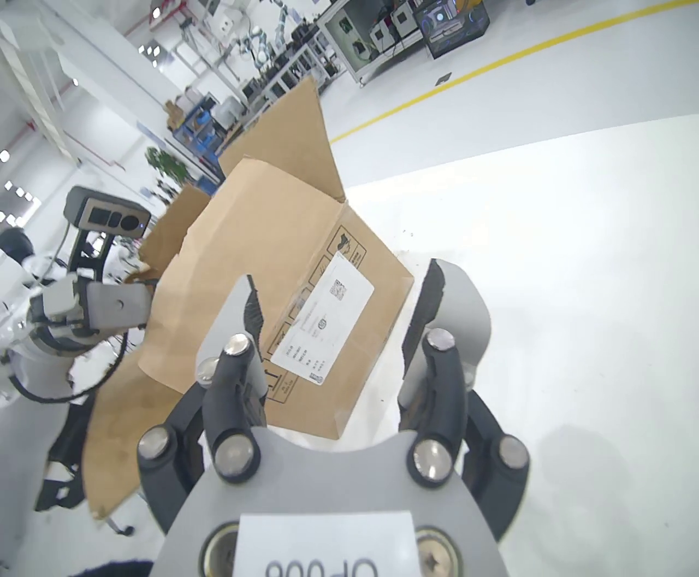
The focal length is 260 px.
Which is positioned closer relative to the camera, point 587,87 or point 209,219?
point 209,219

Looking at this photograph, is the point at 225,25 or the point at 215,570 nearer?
the point at 215,570

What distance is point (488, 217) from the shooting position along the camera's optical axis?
33.9 centimetres

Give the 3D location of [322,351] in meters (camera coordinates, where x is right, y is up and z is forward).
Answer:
(-0.015, -0.074, 0.282)

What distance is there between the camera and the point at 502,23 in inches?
70.43

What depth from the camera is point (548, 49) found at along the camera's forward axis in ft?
4.325

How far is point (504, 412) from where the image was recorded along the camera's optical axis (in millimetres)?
225

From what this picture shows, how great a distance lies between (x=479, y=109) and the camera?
1.465 meters

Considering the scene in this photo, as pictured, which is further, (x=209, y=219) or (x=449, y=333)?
(x=209, y=219)

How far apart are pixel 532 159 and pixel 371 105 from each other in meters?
2.937

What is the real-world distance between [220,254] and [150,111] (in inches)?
295.83

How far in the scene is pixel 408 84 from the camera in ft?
7.683

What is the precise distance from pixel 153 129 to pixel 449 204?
24.112 ft

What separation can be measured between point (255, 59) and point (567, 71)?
515.6 centimetres

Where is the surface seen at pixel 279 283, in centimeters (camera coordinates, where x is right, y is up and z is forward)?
(-5.4, -0.2, 24.9)

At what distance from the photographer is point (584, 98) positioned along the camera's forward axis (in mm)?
1019

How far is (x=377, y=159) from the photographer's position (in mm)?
1998
